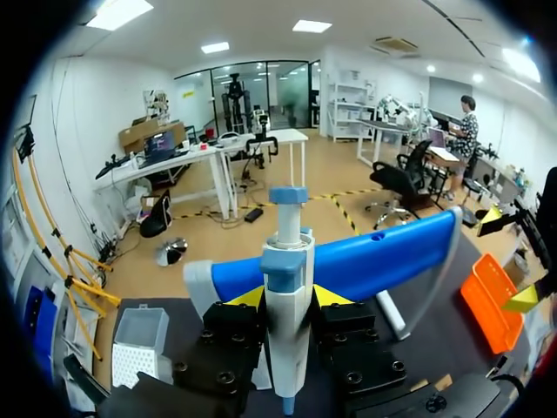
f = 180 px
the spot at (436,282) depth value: 0.2 m
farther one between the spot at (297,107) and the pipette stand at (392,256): The spot at (297,107)
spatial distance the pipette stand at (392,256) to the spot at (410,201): 2.4 m
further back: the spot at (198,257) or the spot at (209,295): The spot at (198,257)
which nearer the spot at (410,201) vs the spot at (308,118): The spot at (410,201)
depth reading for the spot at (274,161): 3.1 m
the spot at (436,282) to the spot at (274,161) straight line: 3.1 m
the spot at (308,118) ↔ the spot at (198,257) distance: 5.1 m
